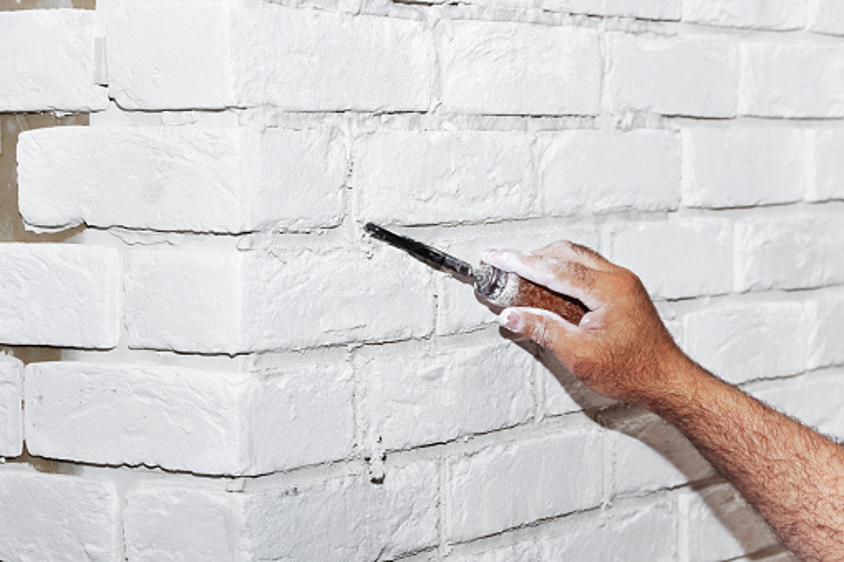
**I'd like to know the distance between the trowel handle at x=529, y=295 and pixel x=723, y=448. Tell me briefly.**
Best guess: 0.20m.

**Give me the direct distance from pixel x=186, y=115 to pixel x=24, y=415. Tell me briefly.**
Around 0.27m, point to point.

**Tell me how far into the scene the trowel handle at x=529, y=295 sits, measured from the camera. Tell me briefly.**
Roughly 1.36m from the viewpoint.

